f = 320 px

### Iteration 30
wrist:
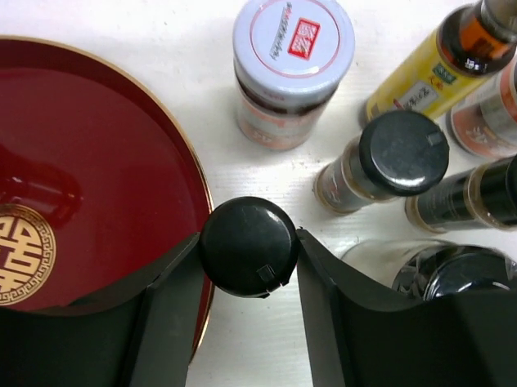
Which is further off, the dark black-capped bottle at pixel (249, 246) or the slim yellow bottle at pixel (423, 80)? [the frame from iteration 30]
slim yellow bottle
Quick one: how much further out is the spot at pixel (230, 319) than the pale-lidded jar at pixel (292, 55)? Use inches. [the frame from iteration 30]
2.7

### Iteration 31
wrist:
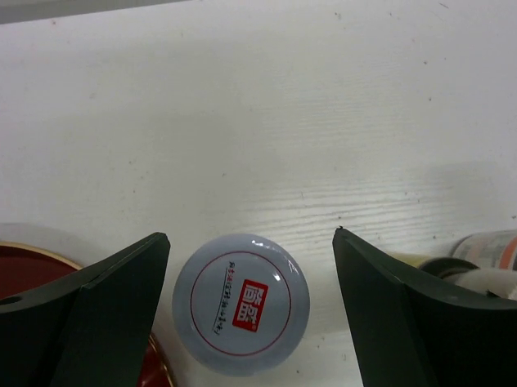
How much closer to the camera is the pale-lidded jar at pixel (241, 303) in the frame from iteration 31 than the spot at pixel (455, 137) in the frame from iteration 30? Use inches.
4.5

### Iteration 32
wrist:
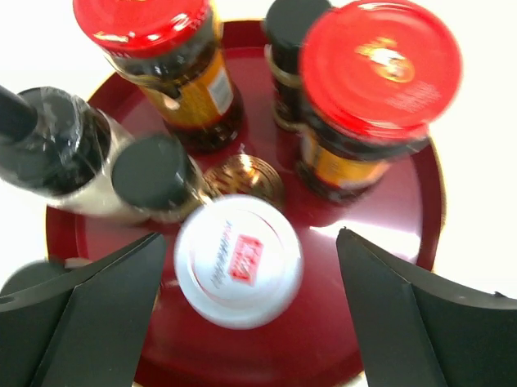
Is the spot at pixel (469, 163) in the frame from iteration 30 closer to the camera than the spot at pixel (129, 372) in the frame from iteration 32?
no
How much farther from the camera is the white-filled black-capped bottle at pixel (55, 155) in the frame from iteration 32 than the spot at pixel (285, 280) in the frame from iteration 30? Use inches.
1.1
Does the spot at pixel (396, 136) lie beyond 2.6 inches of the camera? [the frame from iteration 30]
yes
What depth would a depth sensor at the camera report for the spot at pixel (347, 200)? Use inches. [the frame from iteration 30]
7.7
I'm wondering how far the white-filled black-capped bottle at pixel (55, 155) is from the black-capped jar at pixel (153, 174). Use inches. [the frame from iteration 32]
1.9
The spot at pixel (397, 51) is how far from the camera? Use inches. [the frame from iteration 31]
10.4
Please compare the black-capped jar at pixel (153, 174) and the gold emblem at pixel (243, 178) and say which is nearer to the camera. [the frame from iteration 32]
black-capped jar
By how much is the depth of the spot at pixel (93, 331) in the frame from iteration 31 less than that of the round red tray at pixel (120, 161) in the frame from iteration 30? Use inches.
6.0
